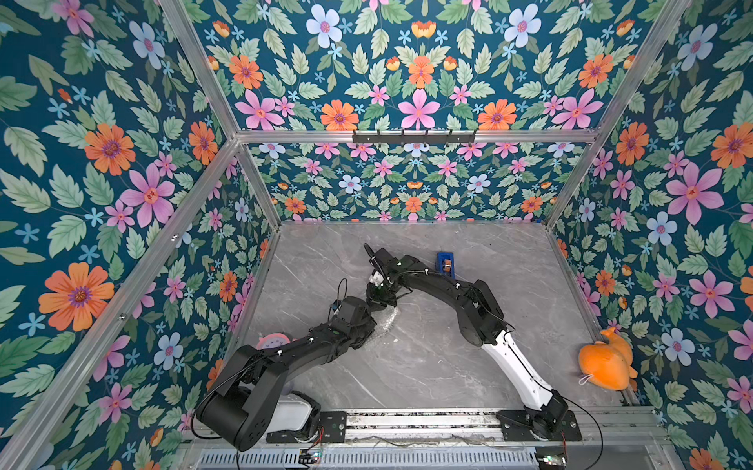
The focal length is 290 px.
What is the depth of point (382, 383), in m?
0.827
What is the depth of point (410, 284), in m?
0.745
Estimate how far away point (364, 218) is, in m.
1.253
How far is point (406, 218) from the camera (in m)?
1.260
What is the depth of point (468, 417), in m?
0.770
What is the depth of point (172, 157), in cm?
71.7
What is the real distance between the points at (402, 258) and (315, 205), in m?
0.564
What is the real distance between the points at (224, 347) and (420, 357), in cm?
62.9
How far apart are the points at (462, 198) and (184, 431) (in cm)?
115.3
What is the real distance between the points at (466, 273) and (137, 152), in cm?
97.8
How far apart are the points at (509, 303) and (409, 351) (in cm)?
38.3
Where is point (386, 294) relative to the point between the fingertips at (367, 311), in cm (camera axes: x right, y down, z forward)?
6.8, -7.1, -9.1
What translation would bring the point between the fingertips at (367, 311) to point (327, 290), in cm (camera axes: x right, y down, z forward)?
-15.1, -5.9, 6.4
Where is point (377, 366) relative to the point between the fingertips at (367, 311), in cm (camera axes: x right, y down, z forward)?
3.9, 14.5, -10.1
